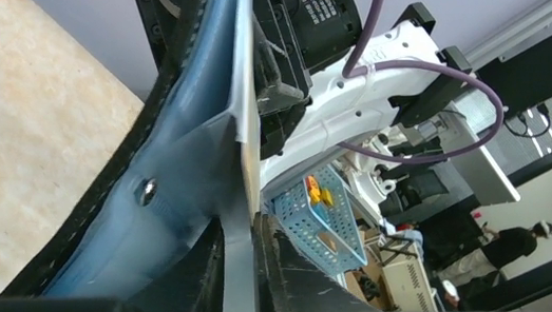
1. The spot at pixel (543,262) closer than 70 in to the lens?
no
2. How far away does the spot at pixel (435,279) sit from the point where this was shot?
Approximately 4050 mm.
